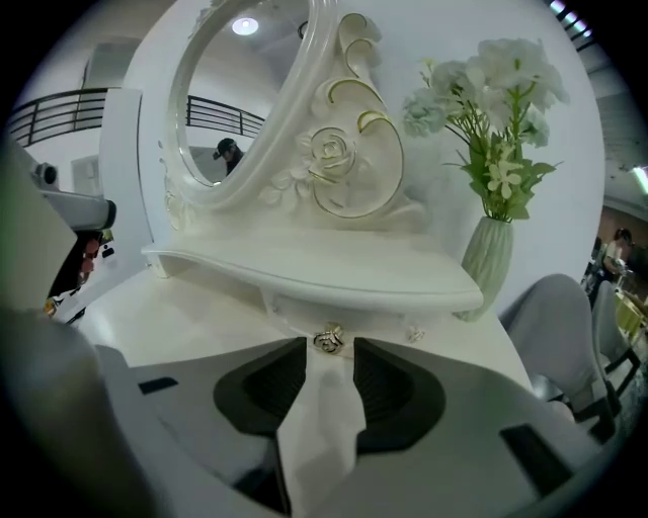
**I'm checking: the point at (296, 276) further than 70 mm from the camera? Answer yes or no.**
Yes

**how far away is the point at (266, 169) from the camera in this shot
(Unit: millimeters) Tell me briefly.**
The estimated depth of the point at (266, 169) from the camera is 199 mm.

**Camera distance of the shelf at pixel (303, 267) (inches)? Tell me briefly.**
The depth of the shelf at pixel (303, 267) is 4.3 in.

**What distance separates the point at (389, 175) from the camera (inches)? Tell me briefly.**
Looking through the camera, the point at (389, 175) is about 6.1 in away.

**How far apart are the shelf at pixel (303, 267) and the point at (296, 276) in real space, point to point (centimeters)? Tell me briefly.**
The 3D distance between the shelf at pixel (303, 267) and the point at (296, 276) comes to 1.3 cm.

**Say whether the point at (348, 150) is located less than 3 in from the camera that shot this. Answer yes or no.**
No

